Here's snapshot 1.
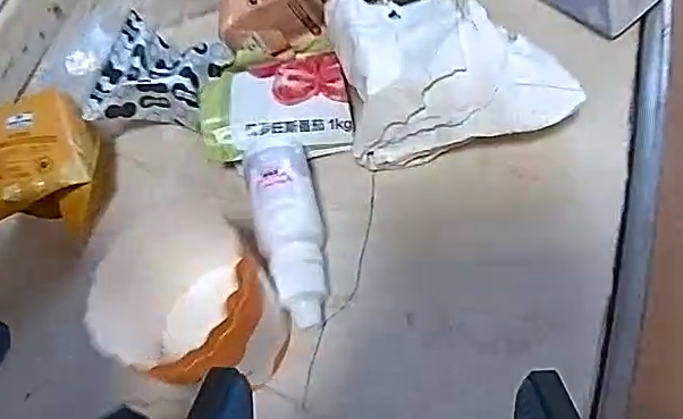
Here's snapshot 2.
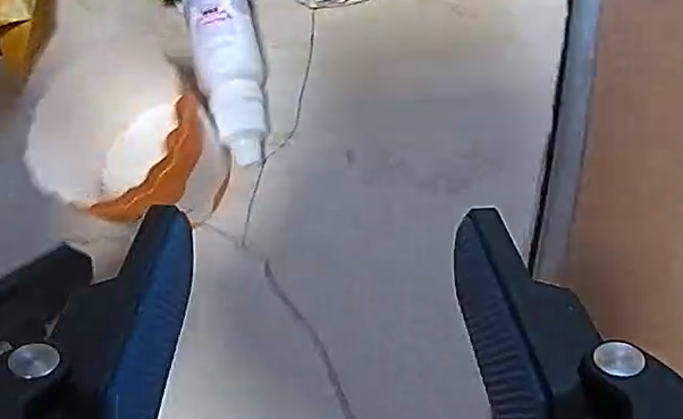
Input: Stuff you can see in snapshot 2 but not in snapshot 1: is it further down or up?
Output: down
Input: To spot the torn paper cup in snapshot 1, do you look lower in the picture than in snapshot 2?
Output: yes
